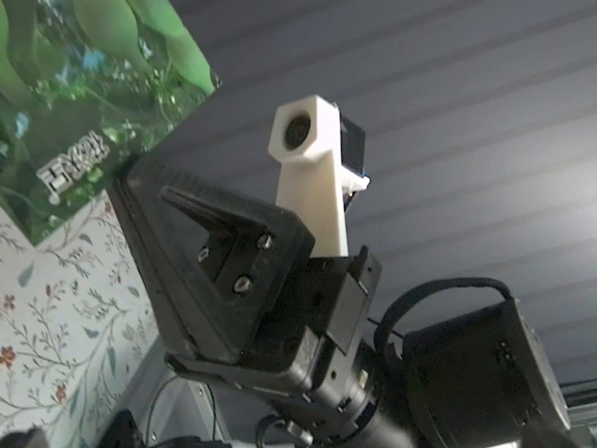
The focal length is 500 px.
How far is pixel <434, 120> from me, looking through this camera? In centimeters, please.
64.6 centimeters or so.
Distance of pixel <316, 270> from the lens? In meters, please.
Around 0.220 meters.
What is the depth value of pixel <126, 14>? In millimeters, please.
I'd estimate 205 millimeters.
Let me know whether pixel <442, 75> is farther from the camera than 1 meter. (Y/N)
N
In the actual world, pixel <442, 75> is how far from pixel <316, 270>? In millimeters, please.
Approximately 483 millimeters.
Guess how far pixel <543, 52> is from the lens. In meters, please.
Approximately 0.607 meters.
